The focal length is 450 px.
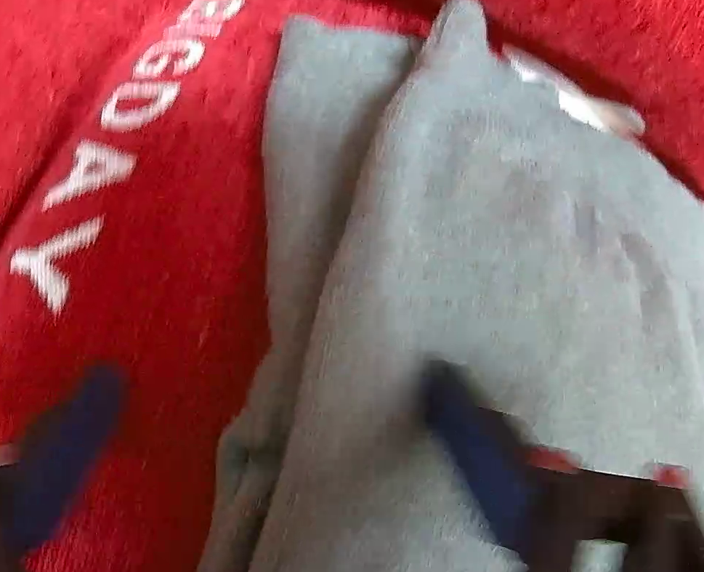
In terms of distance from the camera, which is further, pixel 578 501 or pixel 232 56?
pixel 232 56

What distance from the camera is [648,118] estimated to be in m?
0.24

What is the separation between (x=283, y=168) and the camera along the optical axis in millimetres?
140

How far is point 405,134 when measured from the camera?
0.458 feet

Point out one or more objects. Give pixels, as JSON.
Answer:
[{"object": "small grey fleece garment", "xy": [523, 243]}]

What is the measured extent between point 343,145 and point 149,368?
94mm

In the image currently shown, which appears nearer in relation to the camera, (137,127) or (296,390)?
(296,390)

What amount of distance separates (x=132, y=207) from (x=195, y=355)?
5.2 cm

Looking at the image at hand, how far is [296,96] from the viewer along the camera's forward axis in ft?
0.50

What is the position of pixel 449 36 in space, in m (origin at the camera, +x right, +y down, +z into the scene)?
(0.047, -0.106, 0.172)

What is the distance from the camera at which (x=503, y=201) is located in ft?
0.49

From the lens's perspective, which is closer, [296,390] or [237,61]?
[296,390]

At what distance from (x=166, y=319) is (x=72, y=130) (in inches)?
3.53

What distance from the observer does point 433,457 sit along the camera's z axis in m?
0.10

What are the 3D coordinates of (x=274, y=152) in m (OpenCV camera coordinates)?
(-0.025, -0.044, 0.143)

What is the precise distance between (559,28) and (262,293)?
0.693 ft

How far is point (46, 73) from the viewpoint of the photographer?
13.6 centimetres

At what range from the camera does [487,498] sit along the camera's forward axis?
80 millimetres
